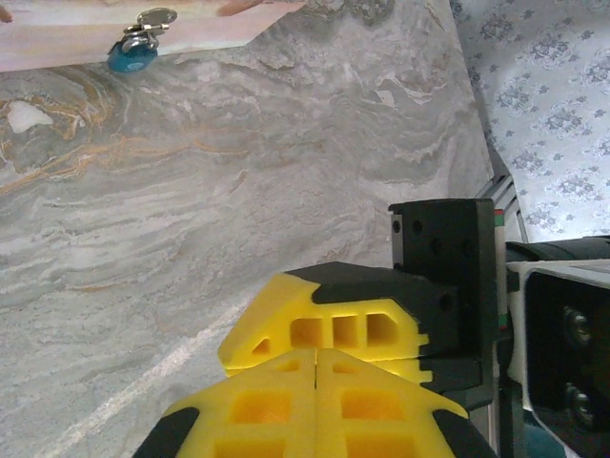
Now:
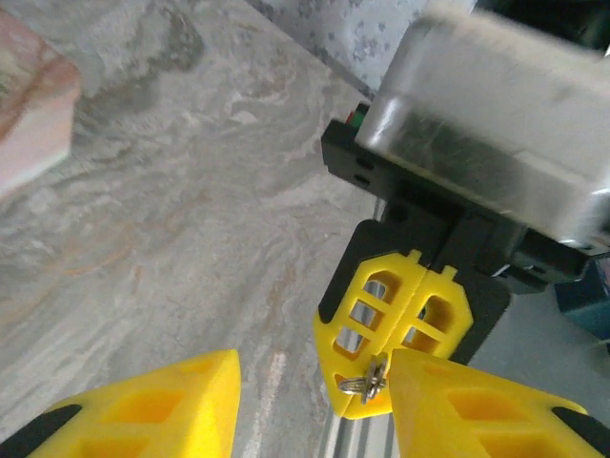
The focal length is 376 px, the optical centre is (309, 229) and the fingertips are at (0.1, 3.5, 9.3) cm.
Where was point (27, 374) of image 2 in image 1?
[130, 206]
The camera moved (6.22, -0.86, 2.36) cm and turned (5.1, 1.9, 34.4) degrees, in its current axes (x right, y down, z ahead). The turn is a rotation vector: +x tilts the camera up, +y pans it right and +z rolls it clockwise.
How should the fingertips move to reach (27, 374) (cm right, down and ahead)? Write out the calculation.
Same point in image 1: (130, 206)
Lens distortion: small
With the camera's turn undone = (130, 206) rotated by (-5.1, -1.9, -34.4) degrees = (142, 349)
Disparity in x = 142 - 27 = 115 px
Pixels from centre = 142 - 309 = -167 px
Depth = (focal length * move right - pixels from centre * move ahead) / disparity = (376 * 6.22 - (-167) * 2.36) / 115 = (2338.72 - (-394.12)) / 115 = 2732.84 / 115 = 23.8 cm
Right of the camera ≈ -18.2 cm
Down from the camera ≈ 9.3 cm
Offset = (right, down, depth) - fingertips = (-18.2, 9.3, 23.8) - (0.1, 3.5, 9.3) = (-18.3, 5.8, 14.5) cm
Between the fingers? no
